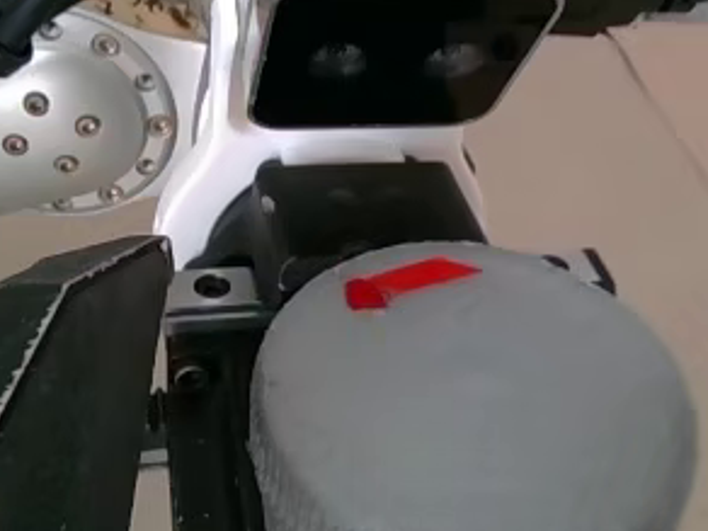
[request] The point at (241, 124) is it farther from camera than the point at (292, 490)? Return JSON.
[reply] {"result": true}
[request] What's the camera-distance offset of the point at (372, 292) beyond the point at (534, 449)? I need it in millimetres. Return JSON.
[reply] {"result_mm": 20}
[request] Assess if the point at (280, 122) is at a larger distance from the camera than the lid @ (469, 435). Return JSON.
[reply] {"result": true}
